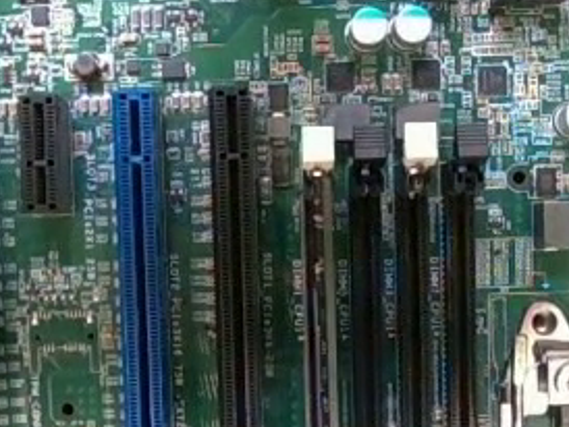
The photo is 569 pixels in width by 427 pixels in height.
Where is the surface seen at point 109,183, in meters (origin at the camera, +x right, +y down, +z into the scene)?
(-0.039, -0.007, 0.184)

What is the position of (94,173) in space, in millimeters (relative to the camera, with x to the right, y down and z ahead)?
(-43, -9, 184)

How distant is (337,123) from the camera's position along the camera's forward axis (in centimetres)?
17.8

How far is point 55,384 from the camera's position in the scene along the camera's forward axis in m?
0.18

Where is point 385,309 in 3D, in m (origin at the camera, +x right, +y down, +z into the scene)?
(0.022, 0.022, 0.181)

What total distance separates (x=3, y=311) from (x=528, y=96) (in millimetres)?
128

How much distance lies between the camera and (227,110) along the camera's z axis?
0.17 m

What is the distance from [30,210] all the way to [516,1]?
114 millimetres

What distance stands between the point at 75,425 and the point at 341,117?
9.1 cm

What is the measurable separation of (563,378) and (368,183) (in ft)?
0.20

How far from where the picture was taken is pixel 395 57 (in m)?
0.18

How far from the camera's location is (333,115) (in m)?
0.18

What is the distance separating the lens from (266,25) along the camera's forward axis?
18.4cm

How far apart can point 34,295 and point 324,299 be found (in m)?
0.07

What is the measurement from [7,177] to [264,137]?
5.9 centimetres

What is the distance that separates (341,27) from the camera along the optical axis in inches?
7.27

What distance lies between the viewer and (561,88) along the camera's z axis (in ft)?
0.60

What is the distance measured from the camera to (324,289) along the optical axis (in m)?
0.18
